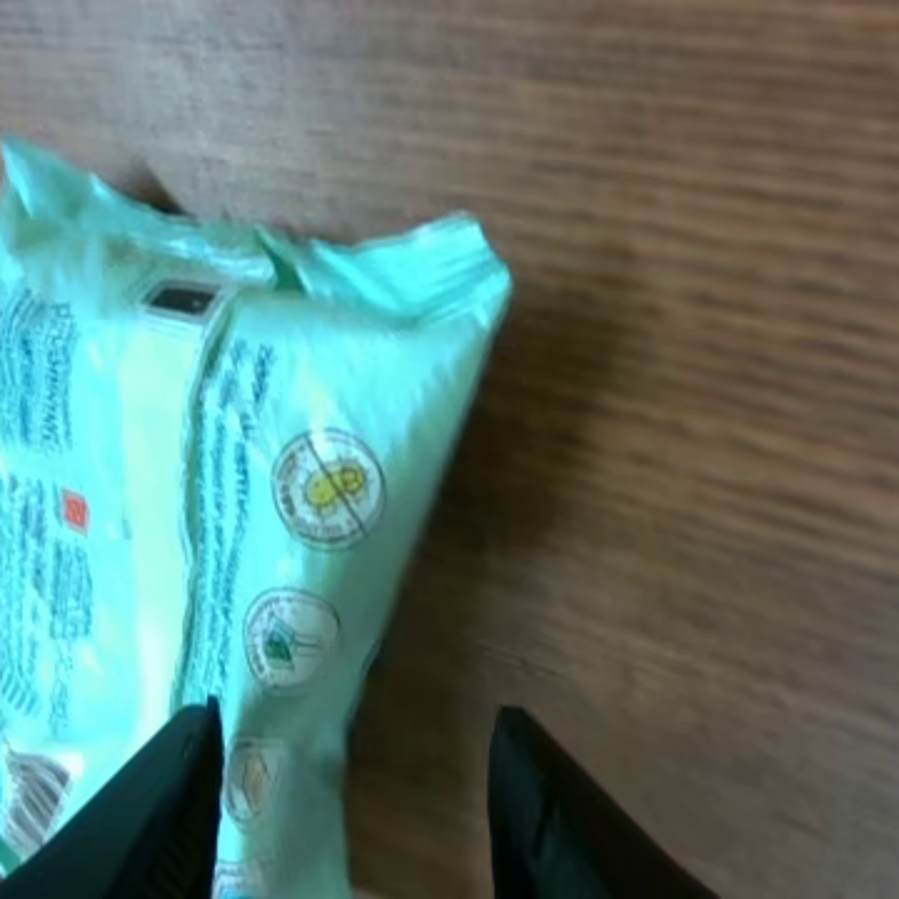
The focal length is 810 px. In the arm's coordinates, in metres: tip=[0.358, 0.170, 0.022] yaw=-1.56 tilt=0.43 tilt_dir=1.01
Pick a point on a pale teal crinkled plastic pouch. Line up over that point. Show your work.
Pale teal crinkled plastic pouch: pixel (238, 365)
Where the gripper would land: (432, 633)
Error right in the picture ≈ -0.015 m
Error up in the picture ≈ 0.043 m
Picture right, in the arm's axes = (cos(yaw), sin(yaw)) = (cos(-1.56), sin(-1.56)) = (0.011, -1.000)
Picture up, in the arm's axes = (-sin(yaw), cos(yaw)) = (1.000, 0.011)
Move = error right × picture right + error up × picture up = -0.015 × (0.011, -1.000) + 0.043 × (1.000, 0.011) = (0.043, 0.015) m
New position = tip + move = (0.358, 0.170) + (0.043, 0.015) = (0.401, 0.185) m
Length of the move = √(0.043² + 0.015²) = 0.046 m
Lined up before moving (within 0.02 m)? 0.046 ≥ 0.02, so no
